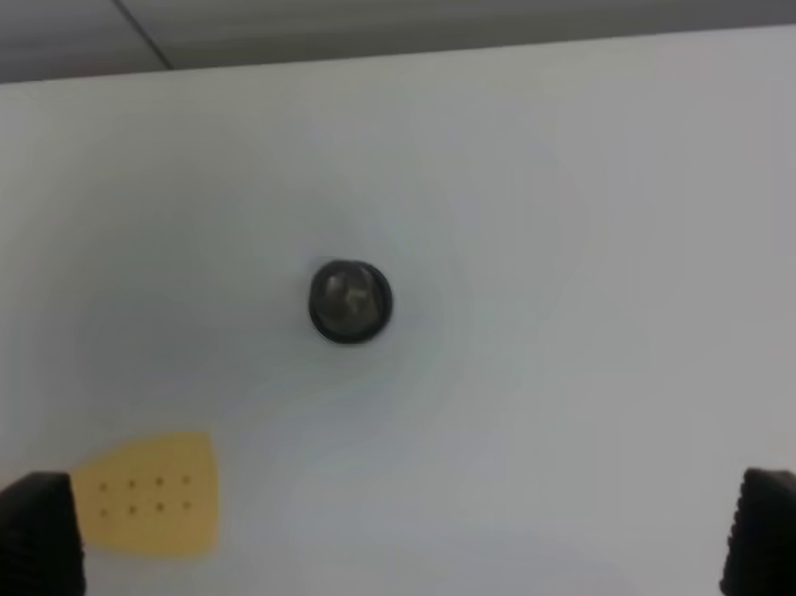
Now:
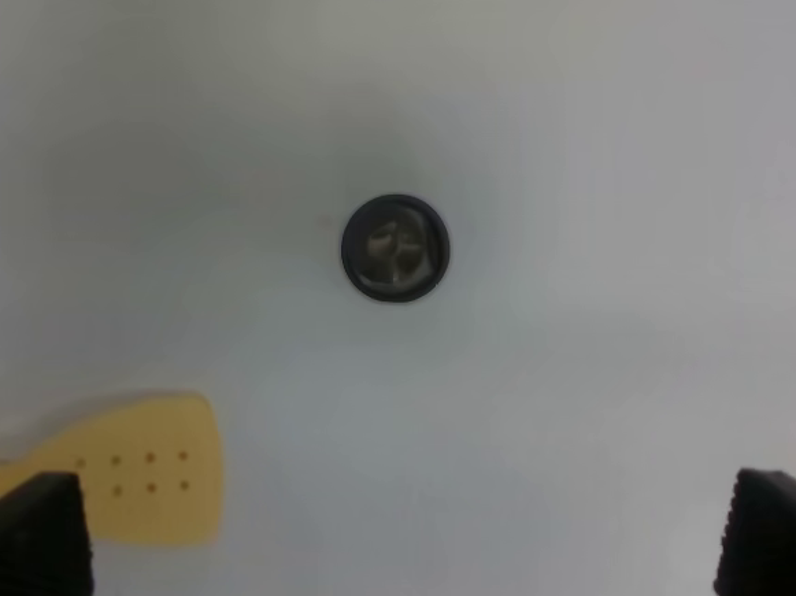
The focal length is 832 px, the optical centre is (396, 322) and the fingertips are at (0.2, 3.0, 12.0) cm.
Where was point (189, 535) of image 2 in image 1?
[191, 547]
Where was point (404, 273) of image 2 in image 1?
[359, 311]
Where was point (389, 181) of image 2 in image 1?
[338, 246]
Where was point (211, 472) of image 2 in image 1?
[210, 493]
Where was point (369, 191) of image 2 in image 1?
[325, 254]
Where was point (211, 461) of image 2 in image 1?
[209, 484]
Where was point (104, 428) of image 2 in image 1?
[122, 458]
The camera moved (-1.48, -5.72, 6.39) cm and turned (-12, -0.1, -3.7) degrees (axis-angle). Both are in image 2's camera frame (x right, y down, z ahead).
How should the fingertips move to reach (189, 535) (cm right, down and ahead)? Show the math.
Match in image 1: (191, 547)
Lens distortion: small
With the camera's turn undone = (191, 547) rotated by (12, 0.1, 3.7) degrees = (191, 355)
Disparity in y = 355 - 535 = -180 px
Pixels from centre = 355 - 322 = 33 px
Depth = (focal length × move down - pixels from centre × move ahead) / disparity = (832 × (-5.72) - 33 × 6.39) / (-180) = (-4759.04 - 210.87) / (-180) = -4969.91 / (-180) = 27.6 cm
Right of the camera = (x - centre x) × depth / focal length = (189 - 396) × 27.6 / 832 = -6.9 cm
Down from the camera = (y - centre y) × depth / focal length = (535 - 322) × 27.6 / 832 = 7.1 cm
From the fingertips = (right, down, depth) - fingertips = (-6.9, 7.1, 27.6) - (0.2, 3.0, 12.0) = (-7.1, 4.1, 15.6) cm
Between the fingers? no
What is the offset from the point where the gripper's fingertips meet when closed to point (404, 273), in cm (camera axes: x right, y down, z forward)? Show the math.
Match in image 1: (359, 311)
Lens distortion: small
With the camera's turn undone = (359, 311) rotated by (12, 0.1, 3.7) degrees = (366, 131)
Disparity in y = 131 - 273 = -142 px
Pixels from centre = 131 - 322 = -191 px
Depth = (focal length × move down - pixels from centre × move ahead) / disparity = (832 × (-5.72) - (-191) × 6.39) / (-142) = (-4759.04 - (-1220.49)) / (-142) = -3538.55 / (-142) = 24.9 cm
Right of the camera = (x - centre x) × depth / focal length = (404 - 396) × 24.9 / 832 = 0.2 cm
Down from the camera = (y - centre y) × depth / focal length = (273 - 322) × 24.9 / 832 = -1.5 cm
From the fingertips = (right, down, depth) - fingertips = (0.2, -1.5, 24.9) - (0.2, 3.0, 12.0) = (0.0, -4.5, 12.9) cm
Between the fingers? no
